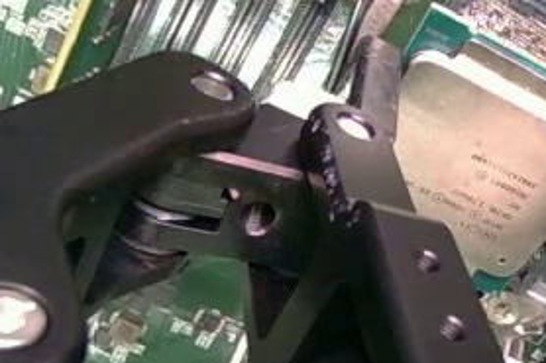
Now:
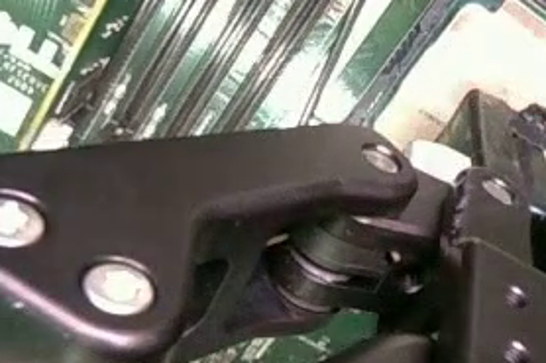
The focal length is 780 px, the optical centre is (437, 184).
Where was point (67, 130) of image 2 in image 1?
hidden
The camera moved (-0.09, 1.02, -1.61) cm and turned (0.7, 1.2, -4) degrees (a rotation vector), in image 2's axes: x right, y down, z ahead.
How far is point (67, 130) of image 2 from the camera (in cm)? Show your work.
In image 1: hidden, so can't triangulate
Depth ≈ 17.1 cm
